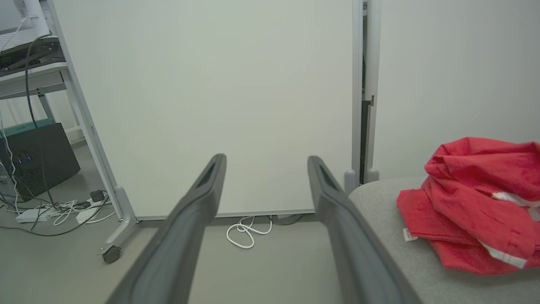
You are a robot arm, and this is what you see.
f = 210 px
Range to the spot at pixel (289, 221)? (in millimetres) roughly 909 mm
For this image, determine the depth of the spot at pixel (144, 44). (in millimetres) roughly 675 mm
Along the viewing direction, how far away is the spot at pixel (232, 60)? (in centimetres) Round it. roughly 67 cm
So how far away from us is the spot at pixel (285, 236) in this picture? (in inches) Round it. roughly 33 in
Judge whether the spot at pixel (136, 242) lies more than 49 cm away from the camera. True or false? true
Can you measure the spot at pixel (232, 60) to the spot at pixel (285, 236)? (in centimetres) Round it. roughly 69 cm
